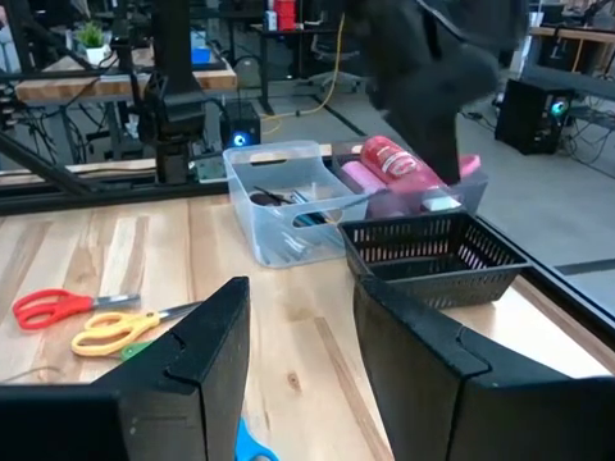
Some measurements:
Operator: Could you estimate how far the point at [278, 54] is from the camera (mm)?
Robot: about 4616 mm
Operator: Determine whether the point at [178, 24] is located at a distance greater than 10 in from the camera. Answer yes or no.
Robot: yes
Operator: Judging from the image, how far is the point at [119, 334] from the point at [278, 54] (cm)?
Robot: about 472.5 cm
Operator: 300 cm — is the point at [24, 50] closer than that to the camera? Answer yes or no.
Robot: yes
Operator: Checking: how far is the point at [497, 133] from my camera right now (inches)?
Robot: about 144.0 in
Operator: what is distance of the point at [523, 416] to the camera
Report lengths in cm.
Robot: about 5.2 cm
